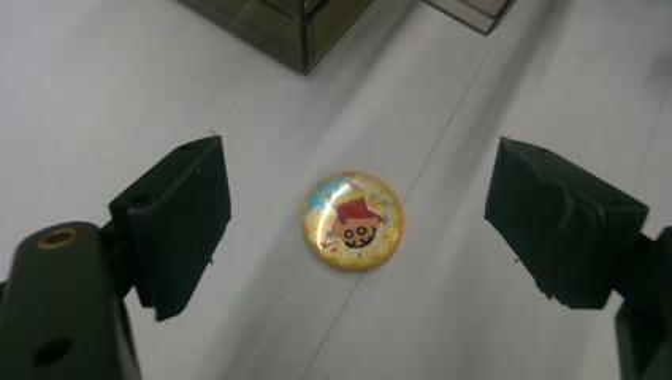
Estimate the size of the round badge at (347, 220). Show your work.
Physical size ≈ 4.3 cm
Edges: (301, 220), (401, 220)
Size in pixels = 401 - 301 = 100 px
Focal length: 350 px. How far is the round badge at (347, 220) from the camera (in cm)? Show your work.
Distance = focal length * physical size / size in pixels = 350 * 4.3 / 100 = 15.1 cm
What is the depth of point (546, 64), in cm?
18.9
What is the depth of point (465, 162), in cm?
16.6
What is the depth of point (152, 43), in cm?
18.3
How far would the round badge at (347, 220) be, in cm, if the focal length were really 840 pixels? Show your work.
Distance = focal length * physical size / size in pixels = 840 * 4.3 / 100 = 36.1 cm
